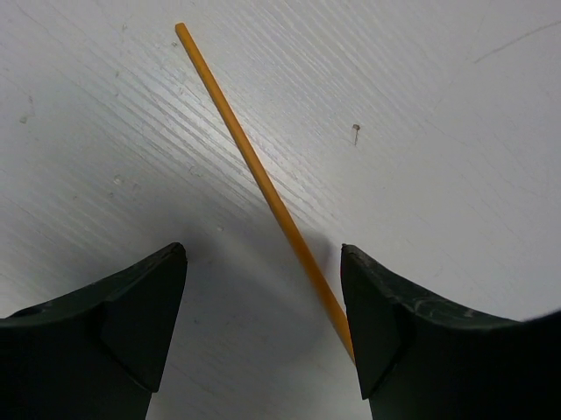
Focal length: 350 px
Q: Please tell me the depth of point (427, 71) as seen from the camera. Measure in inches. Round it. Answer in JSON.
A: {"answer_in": 7}
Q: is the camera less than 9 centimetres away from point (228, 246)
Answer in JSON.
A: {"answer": false}
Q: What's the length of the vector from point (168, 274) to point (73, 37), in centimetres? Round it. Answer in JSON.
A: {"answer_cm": 10}
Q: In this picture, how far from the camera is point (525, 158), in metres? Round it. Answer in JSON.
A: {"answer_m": 0.18}
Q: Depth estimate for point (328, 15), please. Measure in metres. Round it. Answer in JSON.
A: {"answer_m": 0.15}
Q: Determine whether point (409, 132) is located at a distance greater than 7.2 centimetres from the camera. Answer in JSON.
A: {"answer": true}
